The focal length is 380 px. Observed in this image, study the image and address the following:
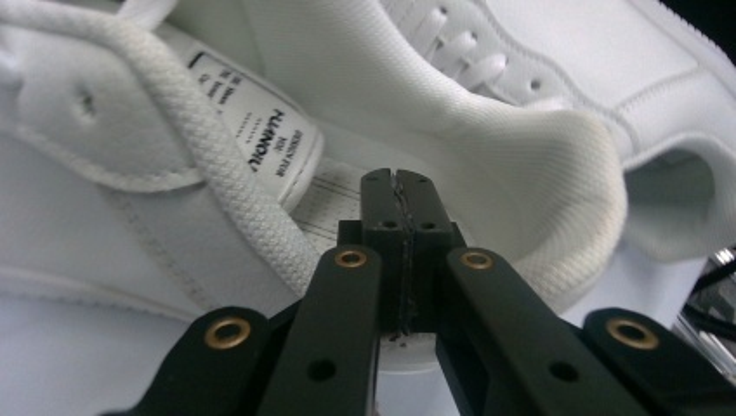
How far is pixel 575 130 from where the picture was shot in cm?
9.9

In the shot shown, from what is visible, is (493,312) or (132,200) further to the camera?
(132,200)

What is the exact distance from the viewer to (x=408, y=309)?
89mm

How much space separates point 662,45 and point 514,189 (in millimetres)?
109

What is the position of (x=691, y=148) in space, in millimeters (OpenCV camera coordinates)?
(141, -26, 162)

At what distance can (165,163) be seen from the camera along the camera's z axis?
0.273 ft

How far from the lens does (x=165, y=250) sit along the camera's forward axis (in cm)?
9.5

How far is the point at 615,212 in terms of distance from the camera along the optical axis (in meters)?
0.091

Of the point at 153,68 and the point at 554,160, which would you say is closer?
the point at 153,68

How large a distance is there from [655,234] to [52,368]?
27.3cm

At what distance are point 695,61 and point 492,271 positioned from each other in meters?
0.169

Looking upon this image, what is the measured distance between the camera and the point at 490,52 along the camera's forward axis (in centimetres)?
15.3

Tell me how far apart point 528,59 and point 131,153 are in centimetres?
14.3

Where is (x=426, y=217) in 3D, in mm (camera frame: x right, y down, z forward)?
(14, 2, 91)

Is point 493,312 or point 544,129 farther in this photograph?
point 544,129

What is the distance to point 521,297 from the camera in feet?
0.221

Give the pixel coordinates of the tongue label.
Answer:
(261, 130)

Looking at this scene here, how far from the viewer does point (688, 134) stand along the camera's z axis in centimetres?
15.6
